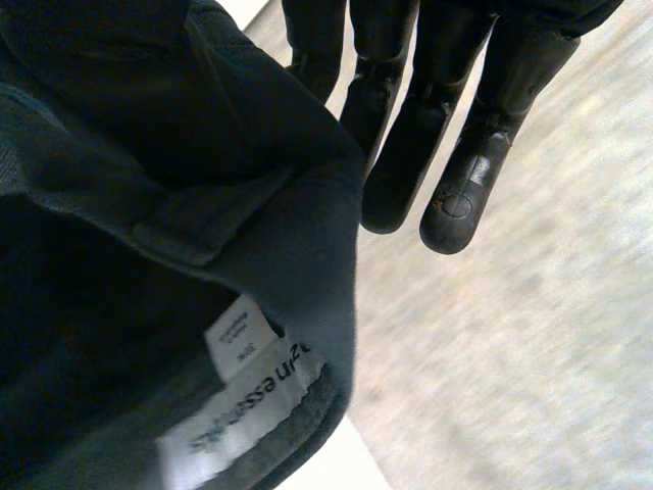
[request] How far into the scene is the spot at (x=588, y=303), counting from the camera, in mm?
[reply] 570 mm
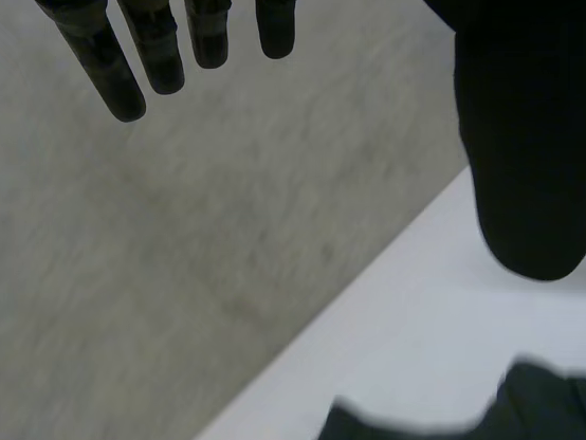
[request] How far into the scene is the spot at (x=368, y=373), counting from the camera, in mm?
[reply] 480 mm
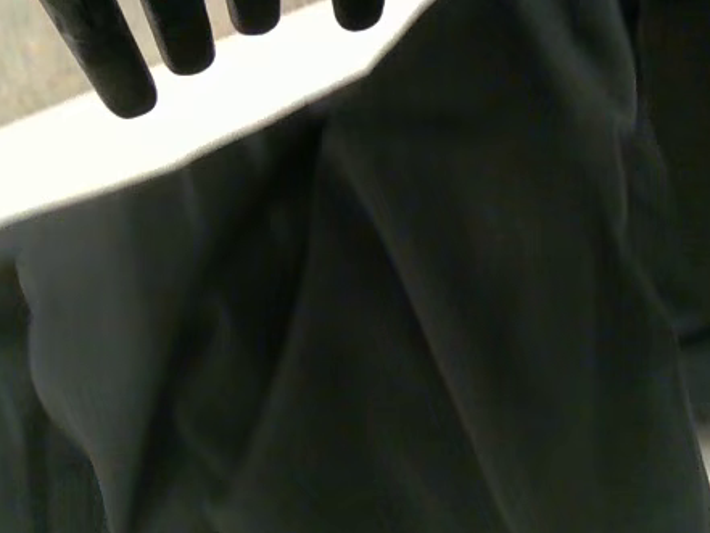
[request] How far into the scene is the spot at (x=82, y=182), counting from the camera, in mm?
[reply] 532 mm
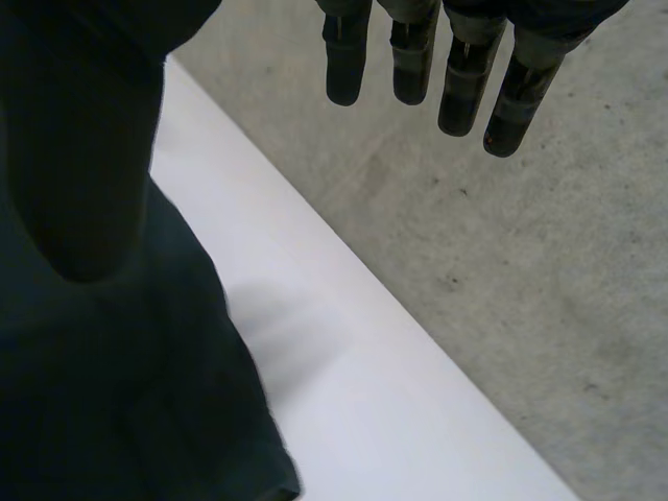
[request] How far into the scene is the spot at (x=214, y=108), counting from the camera, in mm?
[reply] 653 mm
